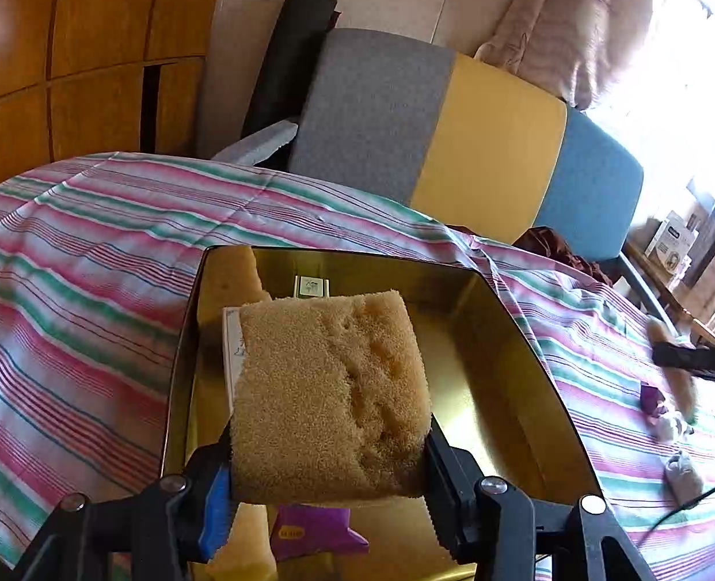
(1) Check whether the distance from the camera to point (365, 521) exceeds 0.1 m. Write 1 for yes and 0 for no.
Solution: 1
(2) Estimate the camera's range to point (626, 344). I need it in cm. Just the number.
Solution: 47.9
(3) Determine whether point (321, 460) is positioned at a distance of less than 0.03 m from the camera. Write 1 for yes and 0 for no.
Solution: 0
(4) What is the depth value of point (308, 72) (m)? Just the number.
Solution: 0.945
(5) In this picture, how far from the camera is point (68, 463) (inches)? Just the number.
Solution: 5.8
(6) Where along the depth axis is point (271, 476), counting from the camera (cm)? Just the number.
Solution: 8.2
